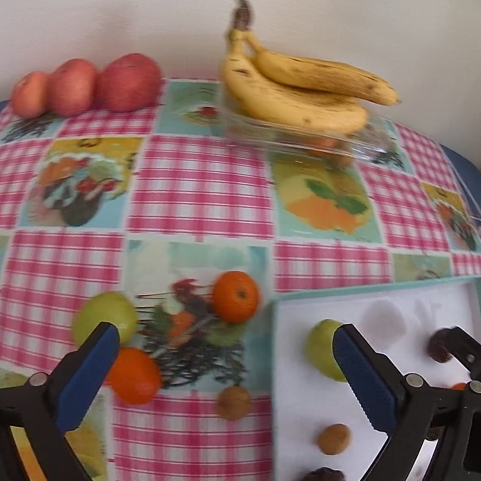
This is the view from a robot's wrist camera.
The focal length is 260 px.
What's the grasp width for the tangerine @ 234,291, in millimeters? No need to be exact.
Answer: approximately 33 mm
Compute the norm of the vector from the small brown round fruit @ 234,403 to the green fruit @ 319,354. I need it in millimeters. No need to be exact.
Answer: approximately 65 mm
